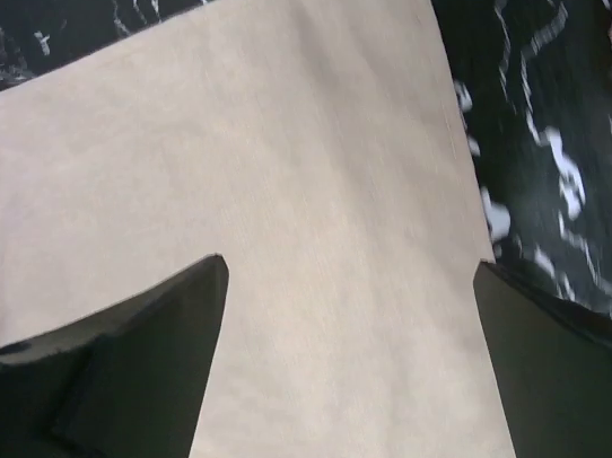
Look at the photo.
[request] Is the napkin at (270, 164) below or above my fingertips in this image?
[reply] above
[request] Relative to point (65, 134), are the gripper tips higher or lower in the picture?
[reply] lower
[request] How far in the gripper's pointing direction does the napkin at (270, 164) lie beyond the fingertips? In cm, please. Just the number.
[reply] 13.3
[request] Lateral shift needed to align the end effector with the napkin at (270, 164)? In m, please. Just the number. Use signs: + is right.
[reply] -0.052
